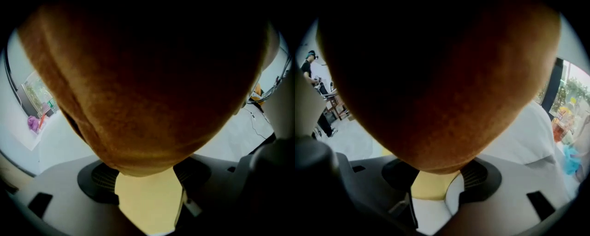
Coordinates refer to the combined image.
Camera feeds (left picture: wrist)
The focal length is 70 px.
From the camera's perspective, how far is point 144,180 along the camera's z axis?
200 mm

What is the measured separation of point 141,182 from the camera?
0.19 metres

